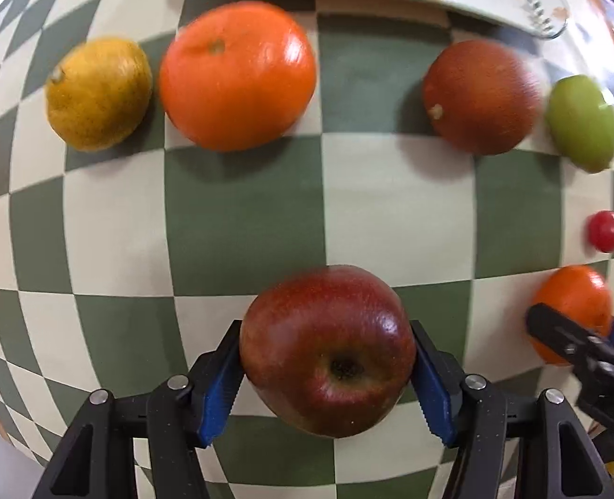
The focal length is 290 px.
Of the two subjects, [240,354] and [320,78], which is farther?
[320,78]

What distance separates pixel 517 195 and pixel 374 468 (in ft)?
0.659

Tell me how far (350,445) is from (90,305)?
18.3 cm

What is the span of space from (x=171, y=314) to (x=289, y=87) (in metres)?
0.121

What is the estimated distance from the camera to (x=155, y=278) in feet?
0.444

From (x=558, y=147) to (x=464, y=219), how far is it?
0.095 metres

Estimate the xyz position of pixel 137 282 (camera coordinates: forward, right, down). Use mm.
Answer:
(136, -91, 17)

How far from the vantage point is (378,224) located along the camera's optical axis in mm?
133

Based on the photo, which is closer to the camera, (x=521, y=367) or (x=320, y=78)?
(x=320, y=78)

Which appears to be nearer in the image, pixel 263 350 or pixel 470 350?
pixel 263 350

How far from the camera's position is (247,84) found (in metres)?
0.084

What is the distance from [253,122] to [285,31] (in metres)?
0.037

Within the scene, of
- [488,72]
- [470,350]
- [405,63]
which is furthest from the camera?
[470,350]

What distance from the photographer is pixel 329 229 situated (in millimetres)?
133

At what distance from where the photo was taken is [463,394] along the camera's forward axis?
0.217 feet

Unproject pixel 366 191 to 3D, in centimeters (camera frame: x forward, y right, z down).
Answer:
(13.1, 2.8, -2.7)

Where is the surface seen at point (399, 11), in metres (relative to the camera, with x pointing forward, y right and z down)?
(0.115, 0.050, -0.135)

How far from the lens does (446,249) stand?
0.135 m

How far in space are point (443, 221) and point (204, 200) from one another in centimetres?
11.8

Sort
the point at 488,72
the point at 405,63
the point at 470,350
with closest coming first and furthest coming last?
the point at 488,72
the point at 405,63
the point at 470,350

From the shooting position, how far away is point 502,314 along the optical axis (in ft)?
0.460

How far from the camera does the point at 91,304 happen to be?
13.7 centimetres

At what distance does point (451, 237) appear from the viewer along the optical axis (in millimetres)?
134
